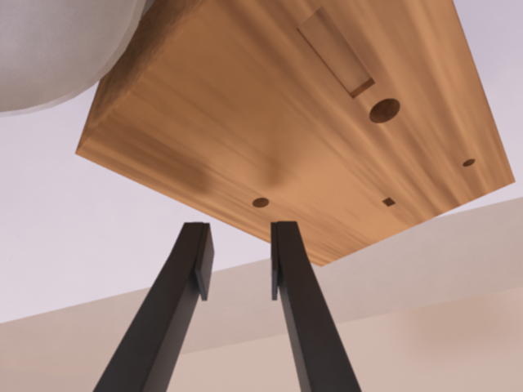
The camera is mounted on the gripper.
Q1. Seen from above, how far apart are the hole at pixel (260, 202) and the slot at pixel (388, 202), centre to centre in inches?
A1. 2.8

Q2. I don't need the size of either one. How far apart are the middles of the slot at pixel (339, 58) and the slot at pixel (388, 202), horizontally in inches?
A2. 3.8

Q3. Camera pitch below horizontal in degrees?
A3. 37

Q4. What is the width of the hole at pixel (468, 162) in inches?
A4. 0.2

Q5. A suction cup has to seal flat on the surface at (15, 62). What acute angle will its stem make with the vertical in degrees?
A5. 60

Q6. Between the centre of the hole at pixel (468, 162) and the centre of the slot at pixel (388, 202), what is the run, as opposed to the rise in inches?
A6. 1.6

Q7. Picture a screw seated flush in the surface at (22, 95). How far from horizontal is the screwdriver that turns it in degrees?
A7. 7

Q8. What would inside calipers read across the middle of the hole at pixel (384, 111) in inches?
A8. 0.5

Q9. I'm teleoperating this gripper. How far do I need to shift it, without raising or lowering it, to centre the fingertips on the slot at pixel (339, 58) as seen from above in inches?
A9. 2.7

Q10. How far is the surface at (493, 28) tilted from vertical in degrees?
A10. 90

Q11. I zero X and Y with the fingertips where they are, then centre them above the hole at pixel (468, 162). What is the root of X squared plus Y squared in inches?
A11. 4.4

